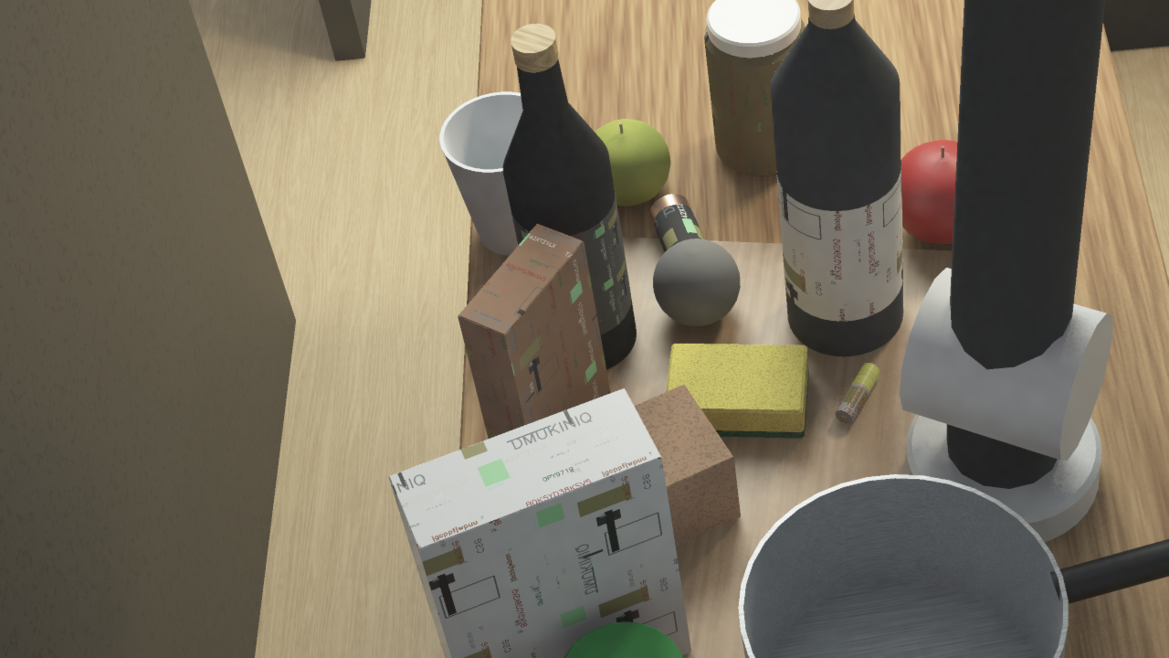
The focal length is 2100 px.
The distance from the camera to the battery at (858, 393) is 1.53 m.
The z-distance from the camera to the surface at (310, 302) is 2.55 m.
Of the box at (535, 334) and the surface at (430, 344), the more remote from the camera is the surface at (430, 344).
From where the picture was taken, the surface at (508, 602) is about 1.31 m away.
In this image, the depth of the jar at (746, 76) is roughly 1.63 m.
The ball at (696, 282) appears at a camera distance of 1.57 m.
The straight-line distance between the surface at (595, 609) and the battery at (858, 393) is 0.30 m.
